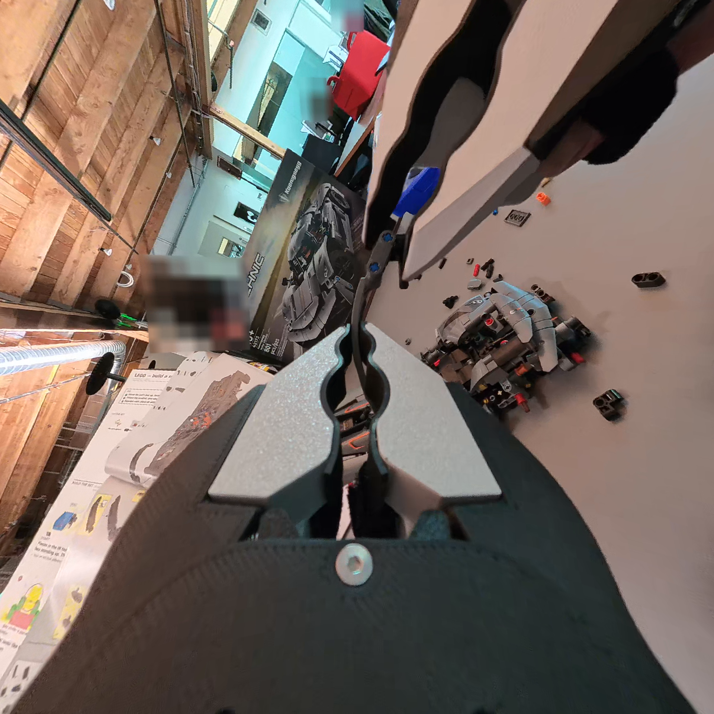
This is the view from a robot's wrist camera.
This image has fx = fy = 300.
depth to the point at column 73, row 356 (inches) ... 154
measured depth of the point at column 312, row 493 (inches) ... 3
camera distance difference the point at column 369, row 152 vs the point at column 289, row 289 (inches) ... 69
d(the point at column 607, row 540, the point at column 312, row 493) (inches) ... 8
